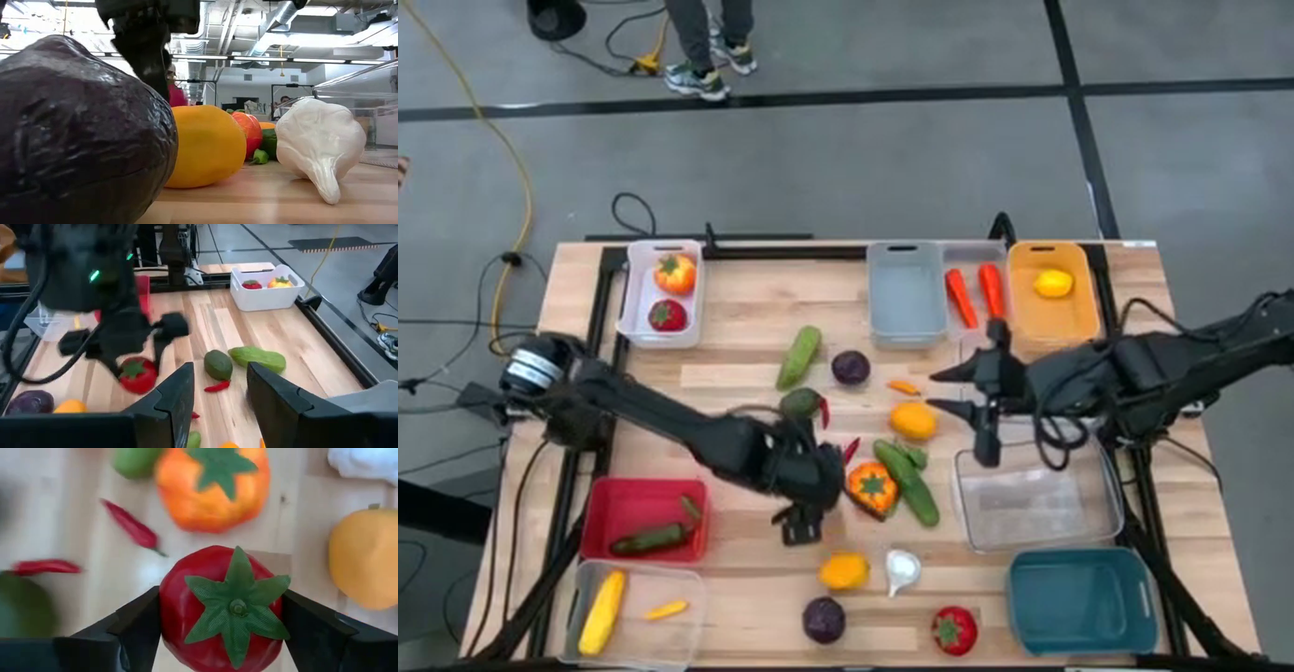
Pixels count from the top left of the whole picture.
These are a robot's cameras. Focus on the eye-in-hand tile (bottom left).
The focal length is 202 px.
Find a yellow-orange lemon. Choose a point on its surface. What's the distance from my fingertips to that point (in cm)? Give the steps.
Where the fingertips would meet: pixel (219, 597), depth ≈ 11.0 cm
Yellow-orange lemon: pixel (364, 557), depth ≈ 13.4 cm
Forward = object depth − fingertip depth = 13.4 − 11.0 = 2.4 cm
Right of the fingertips ≈ 10.0 cm
Down from the fingertips ≈ -2.2 cm
Total distance = √(forward² + right² + down²) = √(2.4² + 10.0² + (-2.2)²) = 10.5 cm
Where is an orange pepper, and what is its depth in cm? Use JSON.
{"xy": [212, 486], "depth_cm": 12.2}
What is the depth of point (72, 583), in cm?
18.0
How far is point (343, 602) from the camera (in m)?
0.175
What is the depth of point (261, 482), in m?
0.128
